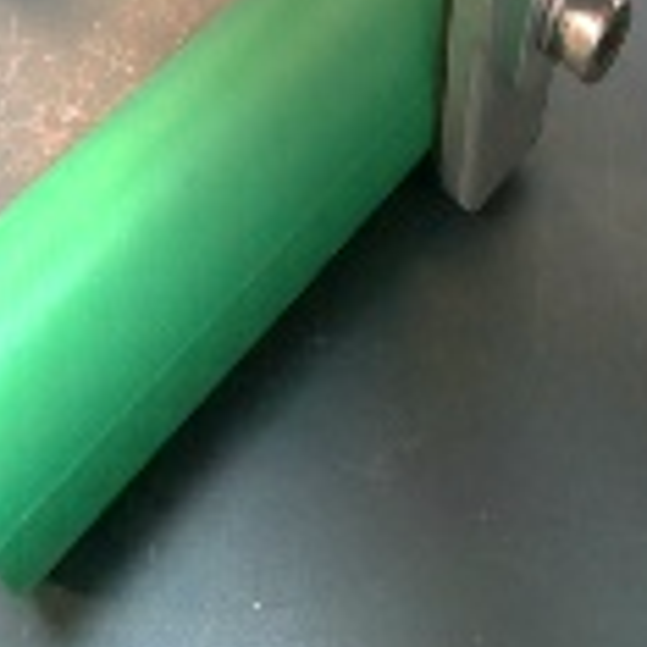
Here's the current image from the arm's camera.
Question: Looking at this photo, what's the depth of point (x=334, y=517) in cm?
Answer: 12.7

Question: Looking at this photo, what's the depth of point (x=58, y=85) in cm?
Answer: 16.1

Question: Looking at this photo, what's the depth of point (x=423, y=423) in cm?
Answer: 13.1

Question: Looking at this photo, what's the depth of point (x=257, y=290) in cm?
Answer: 13.1

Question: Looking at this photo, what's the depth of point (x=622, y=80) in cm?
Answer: 15.2

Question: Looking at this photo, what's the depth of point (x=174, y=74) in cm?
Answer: 13.0

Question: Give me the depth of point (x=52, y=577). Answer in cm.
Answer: 12.6

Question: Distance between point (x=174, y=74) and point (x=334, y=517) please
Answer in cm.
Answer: 5.5

